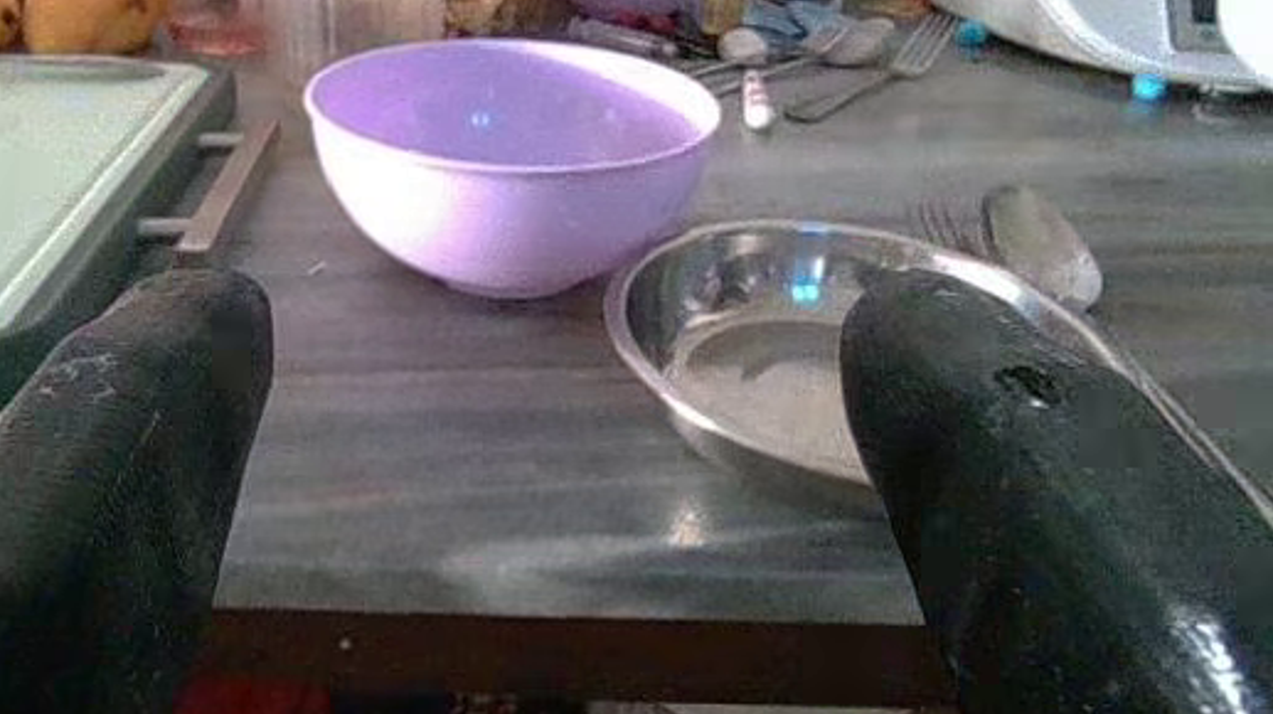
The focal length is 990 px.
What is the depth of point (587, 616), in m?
0.240
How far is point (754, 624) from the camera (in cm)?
24.1
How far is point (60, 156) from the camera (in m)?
0.390
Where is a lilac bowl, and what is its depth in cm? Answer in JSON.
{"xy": [513, 171], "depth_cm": 27.9}
